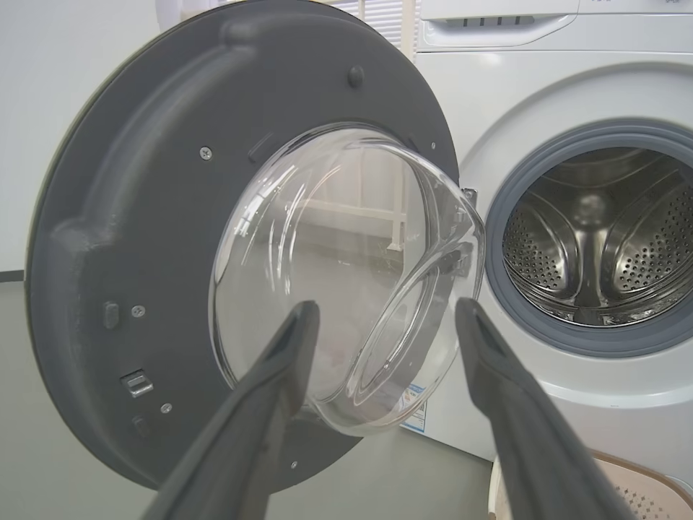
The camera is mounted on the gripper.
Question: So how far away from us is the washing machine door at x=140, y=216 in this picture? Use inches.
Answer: 7.9 inches

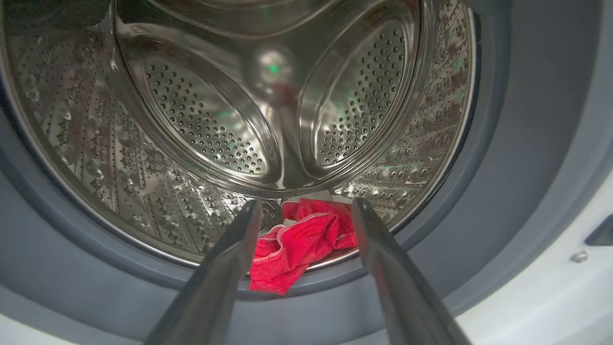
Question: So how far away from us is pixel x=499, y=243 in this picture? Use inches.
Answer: 4.5 inches

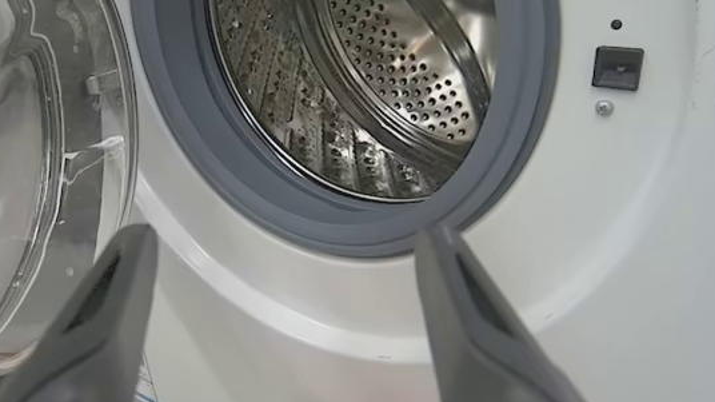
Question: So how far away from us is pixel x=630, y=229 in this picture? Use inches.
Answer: 14.8 inches

